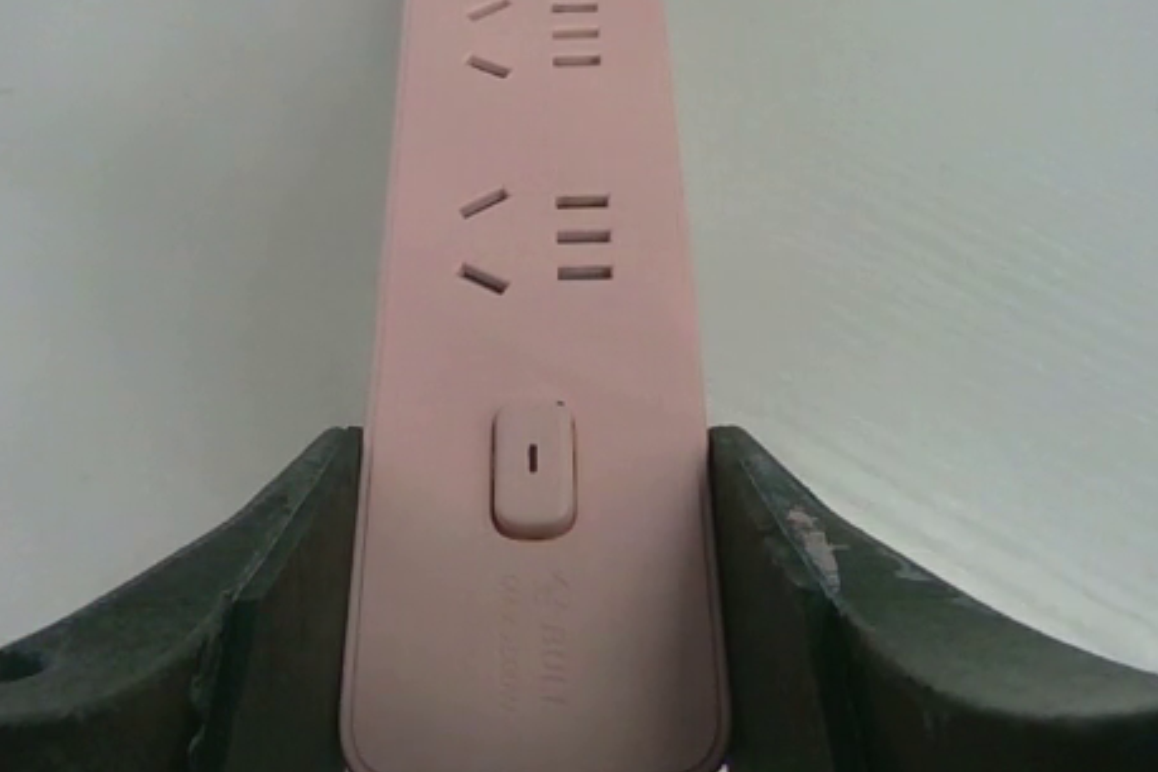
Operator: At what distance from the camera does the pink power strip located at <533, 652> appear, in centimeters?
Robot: around 12.1 cm
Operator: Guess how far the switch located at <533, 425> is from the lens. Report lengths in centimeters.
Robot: around 13.6 cm
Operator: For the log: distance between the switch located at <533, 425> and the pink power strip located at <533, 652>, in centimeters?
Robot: around 2.8 cm
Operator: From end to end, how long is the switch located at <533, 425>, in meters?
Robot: around 0.017 m
